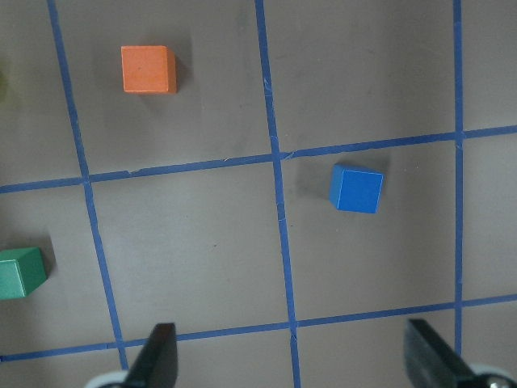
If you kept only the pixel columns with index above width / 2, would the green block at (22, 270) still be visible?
no
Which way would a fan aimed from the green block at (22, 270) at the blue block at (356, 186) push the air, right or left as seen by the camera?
right
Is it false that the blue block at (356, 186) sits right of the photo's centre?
no
